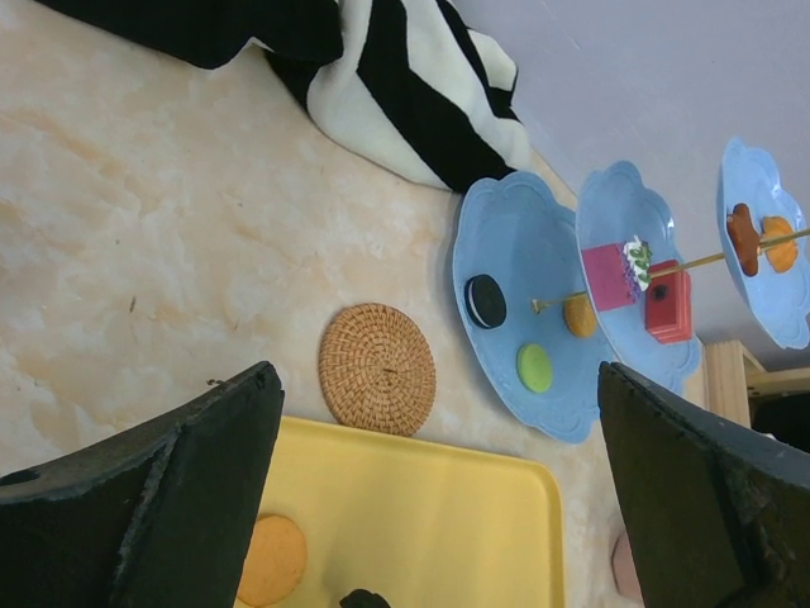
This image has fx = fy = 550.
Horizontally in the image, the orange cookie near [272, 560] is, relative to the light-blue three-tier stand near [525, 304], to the left.
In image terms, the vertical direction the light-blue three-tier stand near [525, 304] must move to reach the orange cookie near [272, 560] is down.
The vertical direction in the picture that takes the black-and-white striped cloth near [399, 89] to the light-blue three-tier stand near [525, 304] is down.
